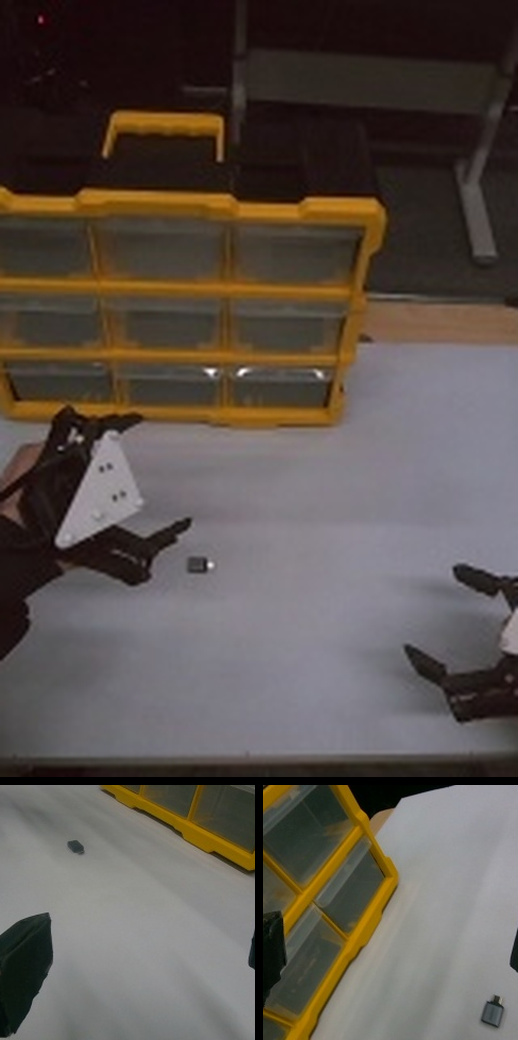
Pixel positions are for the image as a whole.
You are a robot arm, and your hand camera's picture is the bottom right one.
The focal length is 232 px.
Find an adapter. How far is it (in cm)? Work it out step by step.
Pixel: (491, 1011)
Edges: (489, 1024), (498, 996)
Apparent size = sqrt((498 - 489)^2 + (1024 - 996)^2) = 29 px
Physical size: about 2.6 cm
Distance from the camera = focal length * physical size / apparent size = 232 * 2.6 / 29 = 20.8 cm
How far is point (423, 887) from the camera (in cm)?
35.0
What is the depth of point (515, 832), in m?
0.334
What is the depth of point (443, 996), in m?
0.237
